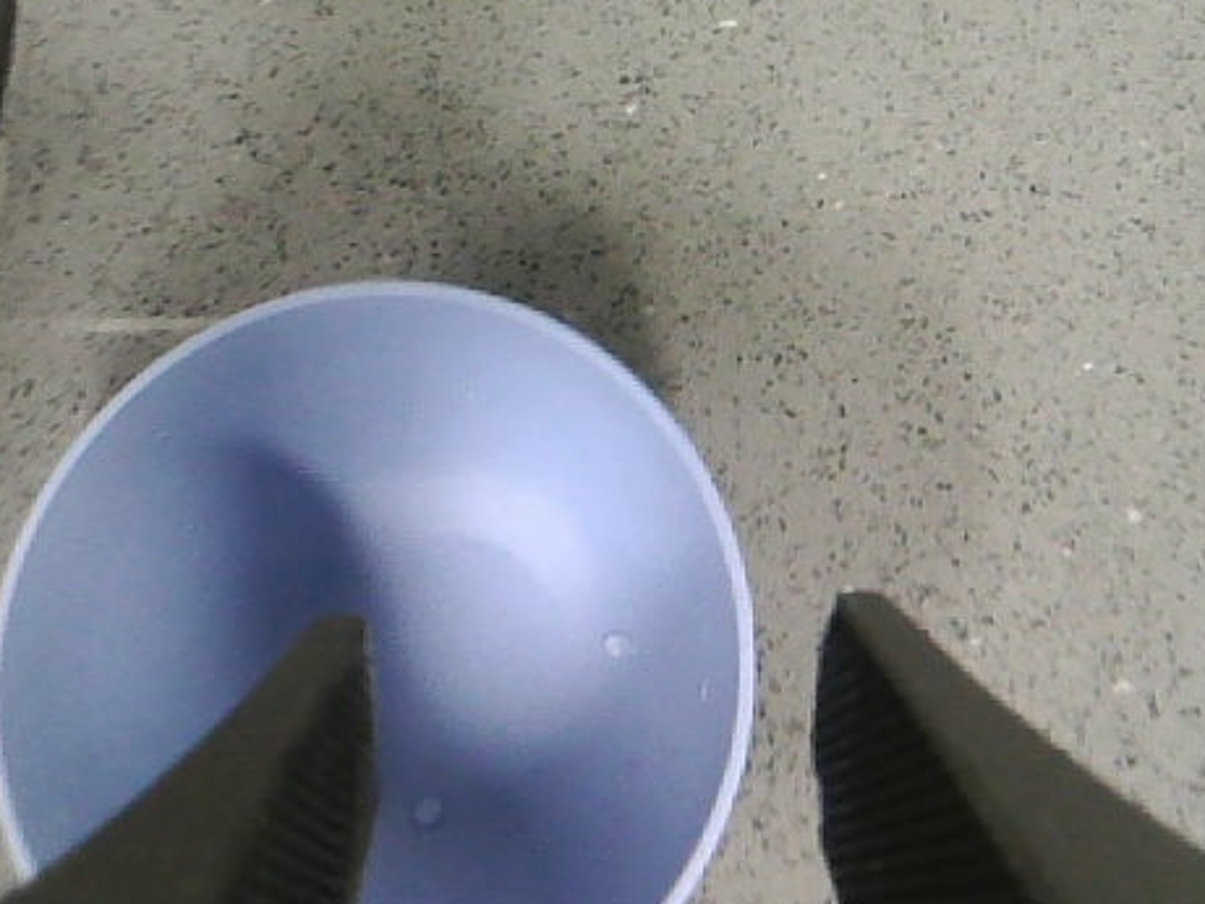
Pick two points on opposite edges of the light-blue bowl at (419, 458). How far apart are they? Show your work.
True span ≈ 14.4 cm
Opposite edges: (39, 497), (739, 775)
Apparent span = sqrt((739 - 39)^2 + (775 - 497)^2) = 753 px
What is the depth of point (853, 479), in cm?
31.4
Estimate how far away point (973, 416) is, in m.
0.316
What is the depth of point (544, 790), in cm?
28.2
